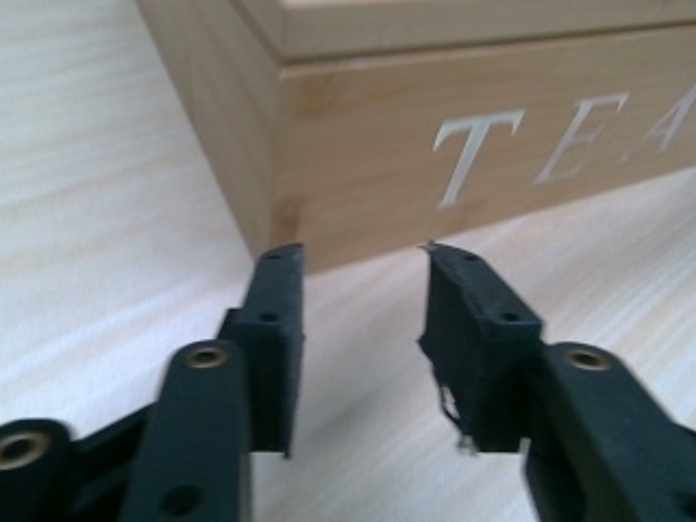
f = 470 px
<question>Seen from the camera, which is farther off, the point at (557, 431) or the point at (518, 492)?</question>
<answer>the point at (518, 492)</answer>
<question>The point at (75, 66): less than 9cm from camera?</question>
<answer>nope</answer>
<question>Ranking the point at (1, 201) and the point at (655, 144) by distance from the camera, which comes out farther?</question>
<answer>the point at (655, 144)</answer>
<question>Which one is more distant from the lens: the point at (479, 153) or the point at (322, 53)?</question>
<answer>the point at (479, 153)</answer>
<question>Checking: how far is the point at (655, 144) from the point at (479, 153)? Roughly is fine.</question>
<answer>~10cm</answer>
